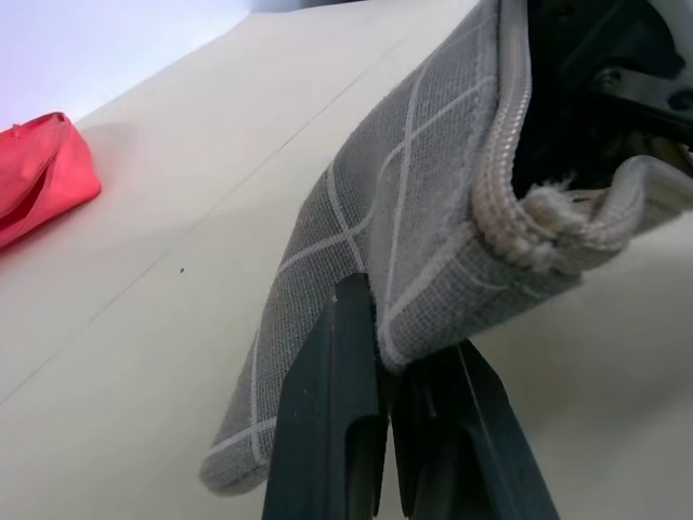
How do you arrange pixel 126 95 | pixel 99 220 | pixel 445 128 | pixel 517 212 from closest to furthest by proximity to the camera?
pixel 517 212, pixel 445 128, pixel 99 220, pixel 126 95

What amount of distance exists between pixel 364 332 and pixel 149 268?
0.259 meters

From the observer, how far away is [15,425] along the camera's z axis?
0.216 m

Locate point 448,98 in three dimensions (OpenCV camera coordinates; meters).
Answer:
(0.019, -0.030, 0.078)

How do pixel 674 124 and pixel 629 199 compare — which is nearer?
pixel 629 199

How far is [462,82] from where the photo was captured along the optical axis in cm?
7.7

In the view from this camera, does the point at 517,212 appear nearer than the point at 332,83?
Yes

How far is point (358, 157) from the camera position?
0.112 meters

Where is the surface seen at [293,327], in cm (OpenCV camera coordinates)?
(-1.2, 1.5, 10.2)

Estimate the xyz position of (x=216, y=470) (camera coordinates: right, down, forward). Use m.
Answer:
(-0.030, 0.048, 0.099)

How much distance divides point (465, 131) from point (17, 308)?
0.348 m

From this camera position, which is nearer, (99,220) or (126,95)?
(99,220)

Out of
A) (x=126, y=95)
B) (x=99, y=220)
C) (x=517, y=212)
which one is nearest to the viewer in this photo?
(x=517, y=212)

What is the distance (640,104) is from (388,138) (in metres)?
0.057

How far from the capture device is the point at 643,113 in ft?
0.317

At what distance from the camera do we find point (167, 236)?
0.312 metres

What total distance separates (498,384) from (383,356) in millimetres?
17

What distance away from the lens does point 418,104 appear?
88mm

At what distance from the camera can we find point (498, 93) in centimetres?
6.9

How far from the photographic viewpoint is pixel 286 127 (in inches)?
15.46

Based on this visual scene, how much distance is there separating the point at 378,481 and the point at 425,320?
2.6cm

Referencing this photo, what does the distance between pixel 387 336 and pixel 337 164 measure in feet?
0.225

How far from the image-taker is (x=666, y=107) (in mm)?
94
